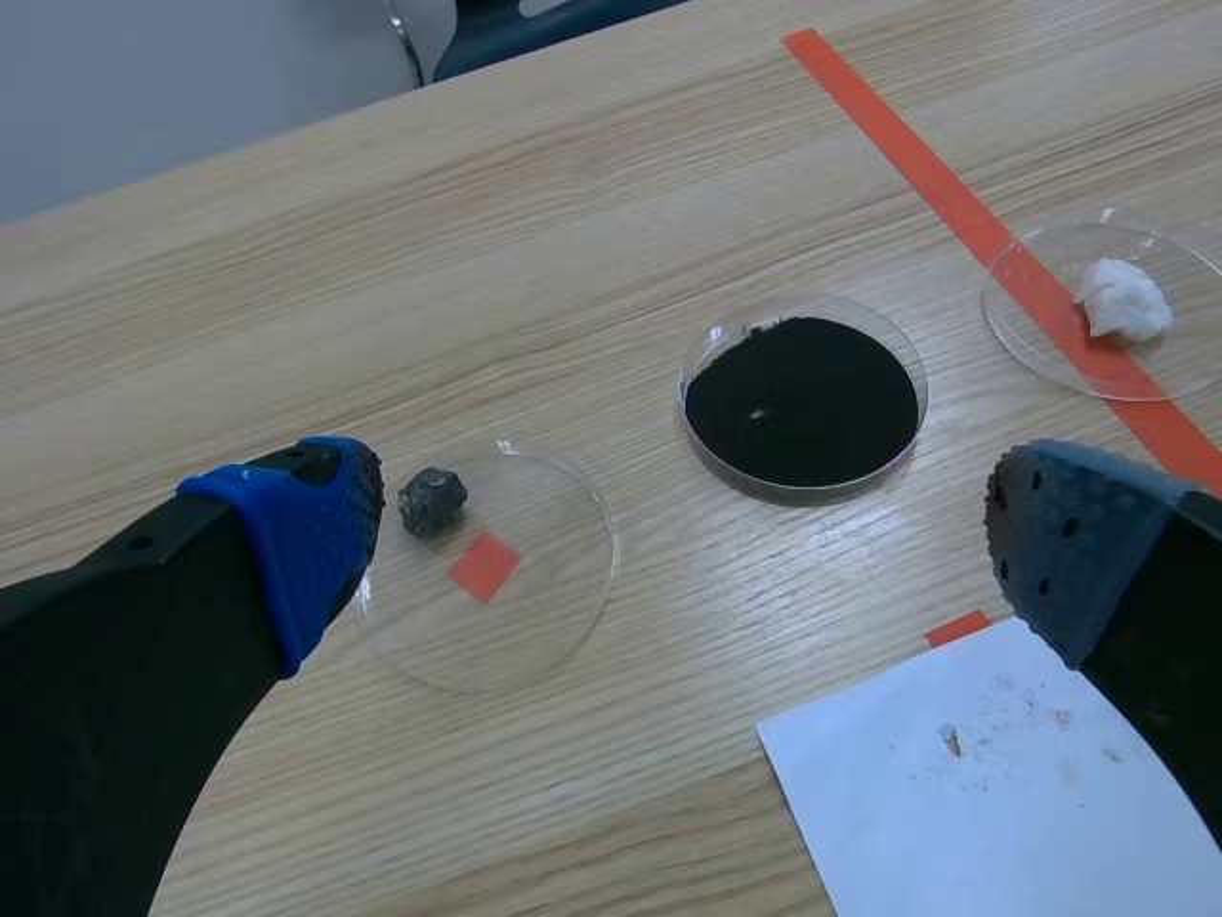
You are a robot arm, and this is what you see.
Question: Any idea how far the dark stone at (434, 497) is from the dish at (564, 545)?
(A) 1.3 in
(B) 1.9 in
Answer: B

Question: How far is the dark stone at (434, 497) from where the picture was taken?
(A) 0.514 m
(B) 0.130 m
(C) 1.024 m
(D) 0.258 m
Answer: D

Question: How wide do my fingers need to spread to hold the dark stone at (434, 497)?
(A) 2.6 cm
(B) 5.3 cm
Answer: A

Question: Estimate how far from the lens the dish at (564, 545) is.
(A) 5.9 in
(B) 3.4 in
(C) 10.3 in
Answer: C

